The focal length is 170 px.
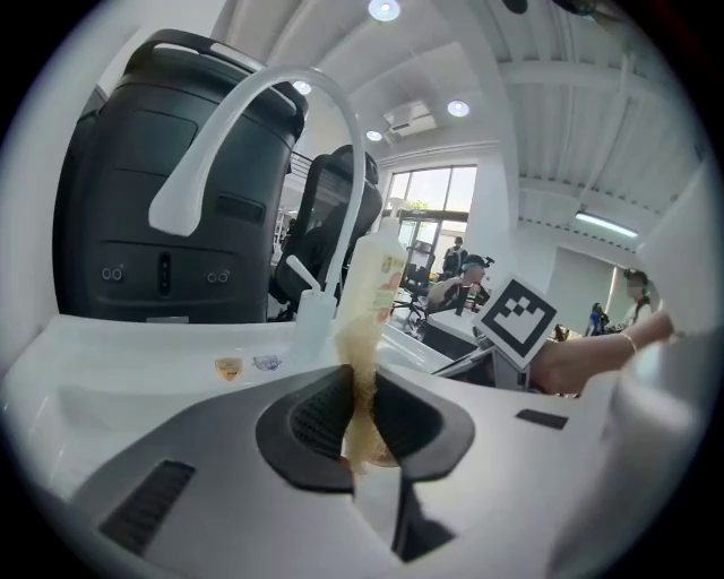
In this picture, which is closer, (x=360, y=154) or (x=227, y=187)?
(x=360, y=154)

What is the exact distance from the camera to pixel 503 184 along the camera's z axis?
10.424 feet

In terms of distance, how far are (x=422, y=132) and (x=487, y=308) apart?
680.4cm

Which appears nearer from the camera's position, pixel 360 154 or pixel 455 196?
pixel 360 154

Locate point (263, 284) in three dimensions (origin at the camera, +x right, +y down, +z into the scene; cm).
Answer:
(-27.9, 0.0, 45.4)

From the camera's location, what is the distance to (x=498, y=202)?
3359 mm

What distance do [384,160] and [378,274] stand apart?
23.280 ft

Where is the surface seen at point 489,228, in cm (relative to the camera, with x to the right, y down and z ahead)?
(326.4, -139.9, 358.8)

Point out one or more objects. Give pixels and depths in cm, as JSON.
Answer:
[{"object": "sponge", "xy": [363, 372], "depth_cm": 8.9}]

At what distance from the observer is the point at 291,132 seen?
0.358 meters

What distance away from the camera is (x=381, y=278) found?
0.967 feet

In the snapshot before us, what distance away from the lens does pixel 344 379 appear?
0.278ft

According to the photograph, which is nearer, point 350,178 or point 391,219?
point 391,219

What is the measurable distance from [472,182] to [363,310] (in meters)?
5.814

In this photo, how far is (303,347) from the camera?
249 millimetres

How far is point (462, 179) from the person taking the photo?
166.83 inches

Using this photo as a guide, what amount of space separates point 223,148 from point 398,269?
0.447 m

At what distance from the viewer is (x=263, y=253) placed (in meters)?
0.422
